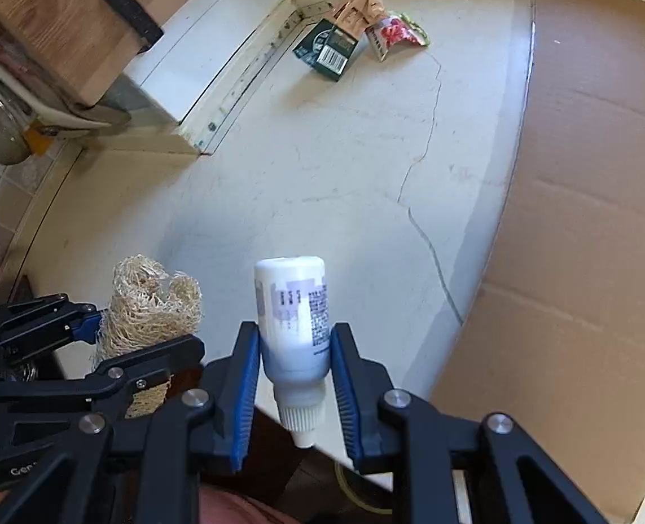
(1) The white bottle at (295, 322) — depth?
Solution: approximately 0.109 meters
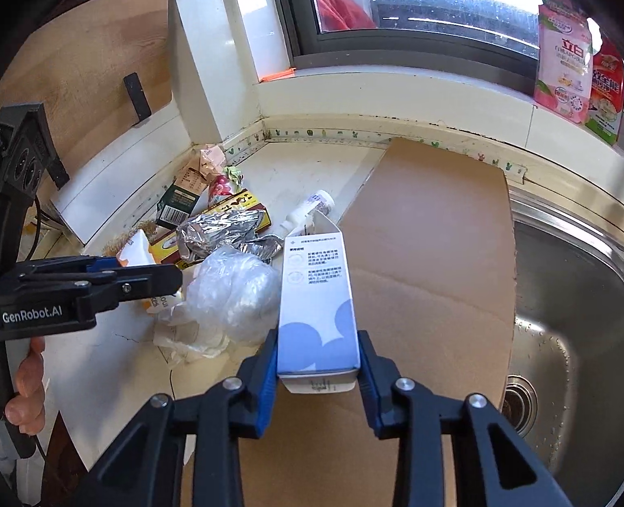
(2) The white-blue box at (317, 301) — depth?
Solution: approximately 0.114 meters
